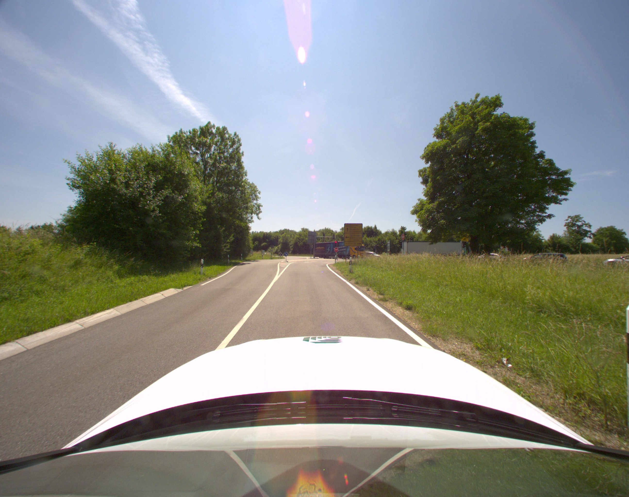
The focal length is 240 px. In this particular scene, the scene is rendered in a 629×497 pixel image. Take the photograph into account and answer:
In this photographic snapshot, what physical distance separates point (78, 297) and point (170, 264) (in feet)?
32.6

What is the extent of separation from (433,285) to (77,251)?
15151 mm

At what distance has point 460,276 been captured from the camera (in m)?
8.57

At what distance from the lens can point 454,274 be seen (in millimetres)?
9181

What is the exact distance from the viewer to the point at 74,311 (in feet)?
17.3

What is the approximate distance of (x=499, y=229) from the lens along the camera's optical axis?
1733 cm

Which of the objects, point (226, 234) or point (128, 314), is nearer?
point (128, 314)

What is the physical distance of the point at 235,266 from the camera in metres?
22.0

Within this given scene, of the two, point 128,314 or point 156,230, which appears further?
point 156,230

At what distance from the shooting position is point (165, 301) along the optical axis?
7.12 metres

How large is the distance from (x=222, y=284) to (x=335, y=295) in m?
5.48

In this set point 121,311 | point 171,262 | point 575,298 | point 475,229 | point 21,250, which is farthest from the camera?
point 171,262

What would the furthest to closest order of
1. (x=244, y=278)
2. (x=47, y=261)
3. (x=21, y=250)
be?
(x=244, y=278) > (x=47, y=261) > (x=21, y=250)

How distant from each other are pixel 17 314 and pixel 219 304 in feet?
13.3

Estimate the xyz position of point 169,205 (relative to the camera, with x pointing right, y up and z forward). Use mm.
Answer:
(-9890, 2693, 15526)

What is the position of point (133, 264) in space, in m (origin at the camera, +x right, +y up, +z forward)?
(-9.81, -0.91, 12.43)

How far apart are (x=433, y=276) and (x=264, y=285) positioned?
23.1ft

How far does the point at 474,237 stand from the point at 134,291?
2364cm

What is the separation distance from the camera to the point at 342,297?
7.25 meters

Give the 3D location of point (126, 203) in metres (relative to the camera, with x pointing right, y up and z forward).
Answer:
(-11.37, 2.56, 13.92)

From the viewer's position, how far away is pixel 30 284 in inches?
280

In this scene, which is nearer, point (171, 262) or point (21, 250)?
point (21, 250)

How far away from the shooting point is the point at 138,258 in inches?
562
